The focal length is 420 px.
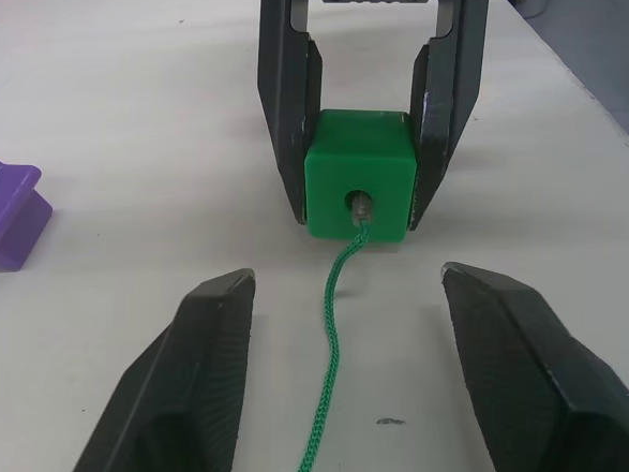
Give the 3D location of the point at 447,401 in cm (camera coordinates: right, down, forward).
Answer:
(3.1, 3.8, 9.6)

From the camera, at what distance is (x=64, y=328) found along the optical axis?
0.123 m

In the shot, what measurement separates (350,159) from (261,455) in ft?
0.239

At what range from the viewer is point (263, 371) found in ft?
0.342

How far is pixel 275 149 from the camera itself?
118 mm

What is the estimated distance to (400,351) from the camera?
10.6 centimetres

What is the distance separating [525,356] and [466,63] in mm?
74

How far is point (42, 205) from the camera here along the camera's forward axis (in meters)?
0.148

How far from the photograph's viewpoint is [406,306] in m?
0.114

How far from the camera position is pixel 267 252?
0.423ft

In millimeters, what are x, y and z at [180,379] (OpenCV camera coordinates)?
(-20, 21, 61)

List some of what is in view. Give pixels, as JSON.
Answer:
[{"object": "lace", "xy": [332, 340]}]

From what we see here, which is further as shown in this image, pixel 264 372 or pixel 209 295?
pixel 264 372

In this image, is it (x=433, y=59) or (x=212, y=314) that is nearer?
(x=212, y=314)

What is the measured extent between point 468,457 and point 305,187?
0.248 ft

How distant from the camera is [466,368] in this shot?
8.3 centimetres

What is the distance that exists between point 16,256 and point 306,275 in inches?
3.84
